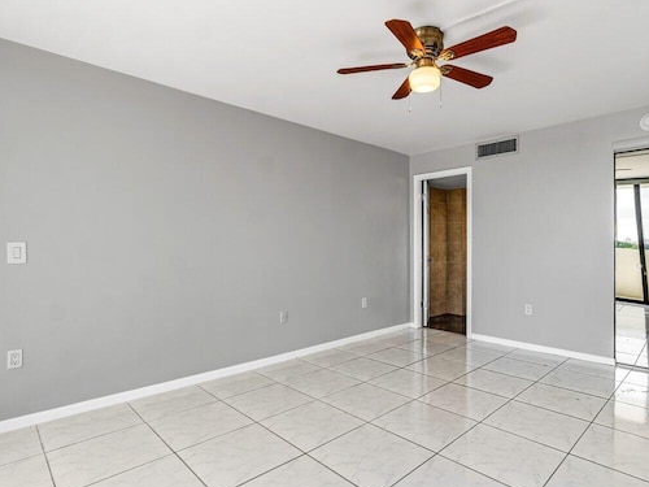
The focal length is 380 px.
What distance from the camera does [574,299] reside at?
3.97m

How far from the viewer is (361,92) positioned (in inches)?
132

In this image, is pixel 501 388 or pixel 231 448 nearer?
pixel 231 448

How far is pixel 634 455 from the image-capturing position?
6.86 ft

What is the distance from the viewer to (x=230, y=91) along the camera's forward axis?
345cm

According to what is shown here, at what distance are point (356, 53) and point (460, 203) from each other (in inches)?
173

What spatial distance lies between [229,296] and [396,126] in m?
2.58

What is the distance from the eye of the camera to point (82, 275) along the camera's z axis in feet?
9.73

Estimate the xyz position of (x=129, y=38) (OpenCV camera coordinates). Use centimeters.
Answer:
(-128, -135, 265)

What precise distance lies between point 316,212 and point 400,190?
163 cm

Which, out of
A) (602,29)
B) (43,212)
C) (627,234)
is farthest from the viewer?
(627,234)

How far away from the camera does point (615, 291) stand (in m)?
3.69

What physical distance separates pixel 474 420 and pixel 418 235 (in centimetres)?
325

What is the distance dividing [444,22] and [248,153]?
221cm

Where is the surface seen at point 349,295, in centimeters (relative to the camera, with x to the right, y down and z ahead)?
(33, 66, 478)

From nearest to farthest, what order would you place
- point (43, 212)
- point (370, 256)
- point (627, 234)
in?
point (43, 212) < point (627, 234) < point (370, 256)

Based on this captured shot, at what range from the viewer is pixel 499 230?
15.1ft

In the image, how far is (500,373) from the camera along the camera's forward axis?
3545mm

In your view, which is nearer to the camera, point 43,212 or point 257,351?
point 43,212

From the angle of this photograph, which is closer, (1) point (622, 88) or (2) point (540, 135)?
(1) point (622, 88)

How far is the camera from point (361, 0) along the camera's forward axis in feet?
7.08

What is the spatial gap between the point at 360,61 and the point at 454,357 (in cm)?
312

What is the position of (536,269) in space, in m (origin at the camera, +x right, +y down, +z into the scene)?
(2.48, 0.30, 4.26)
